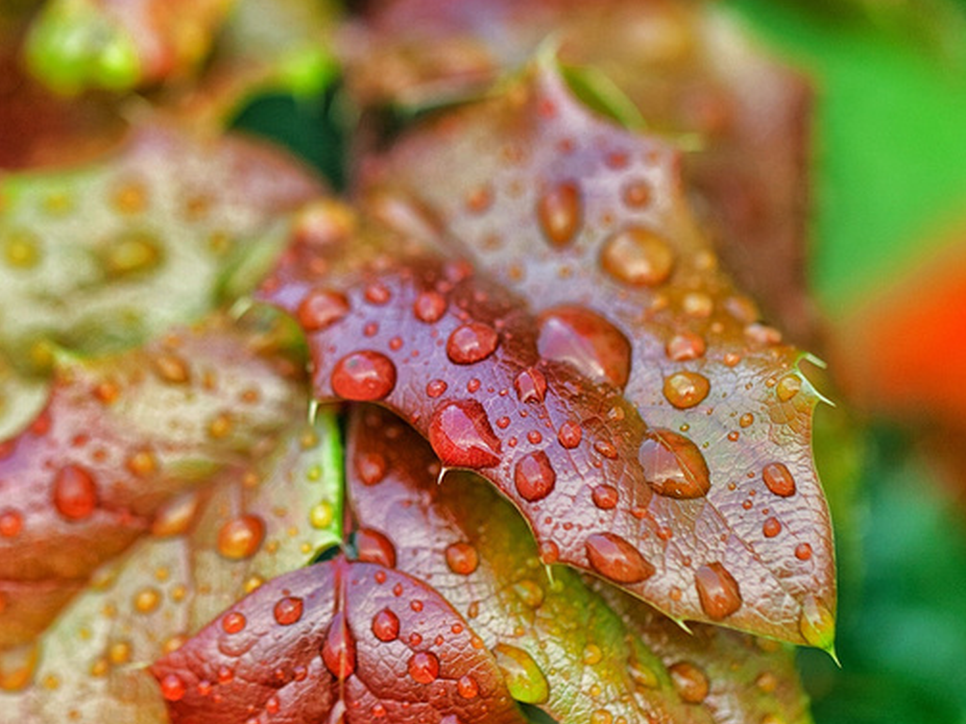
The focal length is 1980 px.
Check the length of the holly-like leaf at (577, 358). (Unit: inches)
Maybe 2.0 inches.
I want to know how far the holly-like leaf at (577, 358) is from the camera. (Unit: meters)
Close to 0.158 meters.
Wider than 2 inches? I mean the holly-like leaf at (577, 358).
No.
